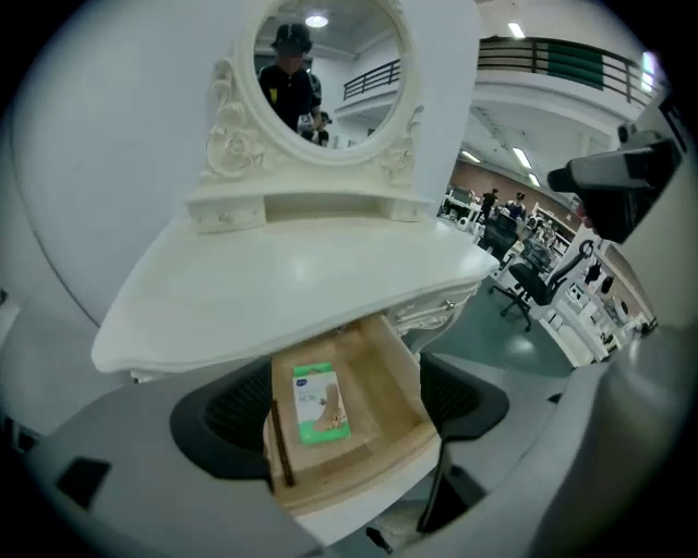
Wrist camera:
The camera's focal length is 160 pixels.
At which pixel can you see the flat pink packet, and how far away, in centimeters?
Not found
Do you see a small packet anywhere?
Yes
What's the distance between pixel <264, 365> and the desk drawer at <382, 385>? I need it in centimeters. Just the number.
26.1
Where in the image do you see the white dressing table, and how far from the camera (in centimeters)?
<285, 293>, 25.2 cm
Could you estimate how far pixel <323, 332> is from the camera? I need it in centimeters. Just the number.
23.0
